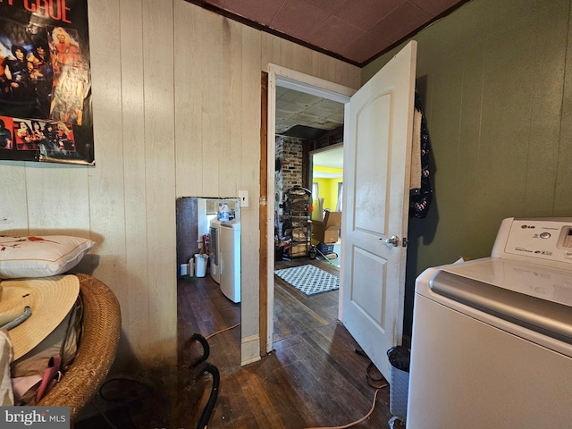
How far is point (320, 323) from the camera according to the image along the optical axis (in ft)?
7.01

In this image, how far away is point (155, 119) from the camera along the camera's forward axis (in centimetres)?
129

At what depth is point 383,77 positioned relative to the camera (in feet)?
5.00

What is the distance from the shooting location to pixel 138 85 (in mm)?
1238

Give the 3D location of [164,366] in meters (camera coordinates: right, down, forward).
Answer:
(-0.73, 0.91, 1.34)

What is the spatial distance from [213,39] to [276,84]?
494 mm

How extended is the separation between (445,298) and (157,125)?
5.19 feet

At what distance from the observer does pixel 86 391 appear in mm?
629

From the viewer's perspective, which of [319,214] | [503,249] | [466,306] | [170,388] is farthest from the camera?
[319,214]

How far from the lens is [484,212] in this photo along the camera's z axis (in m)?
1.34

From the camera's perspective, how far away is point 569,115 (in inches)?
41.3

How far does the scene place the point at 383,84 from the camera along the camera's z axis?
153cm

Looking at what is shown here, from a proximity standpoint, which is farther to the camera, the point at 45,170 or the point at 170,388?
the point at 170,388

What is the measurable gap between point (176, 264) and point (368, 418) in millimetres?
1388

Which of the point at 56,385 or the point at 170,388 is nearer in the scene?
the point at 56,385

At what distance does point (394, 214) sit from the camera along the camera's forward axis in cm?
140

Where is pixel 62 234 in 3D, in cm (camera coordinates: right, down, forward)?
(-111, 10, 112)

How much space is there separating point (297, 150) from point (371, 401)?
4266mm

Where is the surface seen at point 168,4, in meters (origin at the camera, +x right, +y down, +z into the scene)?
(-0.67, -1.20, 1.29)

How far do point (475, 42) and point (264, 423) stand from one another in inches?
97.0

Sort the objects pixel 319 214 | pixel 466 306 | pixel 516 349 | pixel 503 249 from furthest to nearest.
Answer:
pixel 319 214 → pixel 503 249 → pixel 466 306 → pixel 516 349

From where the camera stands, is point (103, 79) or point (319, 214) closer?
point (103, 79)

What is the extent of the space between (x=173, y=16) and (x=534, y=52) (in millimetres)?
1938
